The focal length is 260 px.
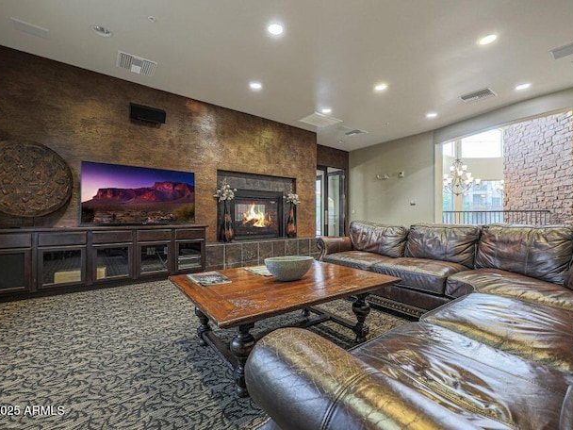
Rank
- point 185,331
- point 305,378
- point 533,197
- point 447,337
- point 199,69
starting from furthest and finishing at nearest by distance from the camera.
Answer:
point 533,197
point 199,69
point 185,331
point 447,337
point 305,378

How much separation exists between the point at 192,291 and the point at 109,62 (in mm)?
3604

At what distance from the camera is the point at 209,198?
484cm

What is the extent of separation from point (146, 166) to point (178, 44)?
187 centimetres

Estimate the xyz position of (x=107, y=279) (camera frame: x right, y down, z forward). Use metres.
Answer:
(-2.34, 0.85, 3.52)

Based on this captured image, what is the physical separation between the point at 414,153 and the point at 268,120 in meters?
3.70

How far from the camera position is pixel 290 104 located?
15.9 feet

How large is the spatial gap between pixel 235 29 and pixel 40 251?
3.35 m

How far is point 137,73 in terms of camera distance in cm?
382

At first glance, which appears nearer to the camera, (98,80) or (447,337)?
(447,337)

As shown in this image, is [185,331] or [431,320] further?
[185,331]

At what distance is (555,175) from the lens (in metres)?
5.78

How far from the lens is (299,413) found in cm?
56

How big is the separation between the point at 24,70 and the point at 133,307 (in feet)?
11.0

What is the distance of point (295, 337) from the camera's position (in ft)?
2.49

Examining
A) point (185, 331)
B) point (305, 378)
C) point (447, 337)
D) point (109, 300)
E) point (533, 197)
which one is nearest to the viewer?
point (305, 378)

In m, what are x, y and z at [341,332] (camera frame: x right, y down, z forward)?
(0.46, 0.97, 2.19)

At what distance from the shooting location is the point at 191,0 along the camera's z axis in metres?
2.50

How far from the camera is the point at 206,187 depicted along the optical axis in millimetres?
4805

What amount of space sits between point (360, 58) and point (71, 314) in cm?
436

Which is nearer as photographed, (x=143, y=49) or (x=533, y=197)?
(x=143, y=49)

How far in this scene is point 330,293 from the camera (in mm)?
1644

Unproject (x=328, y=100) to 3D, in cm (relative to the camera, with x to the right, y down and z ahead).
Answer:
(75, -202, 466)
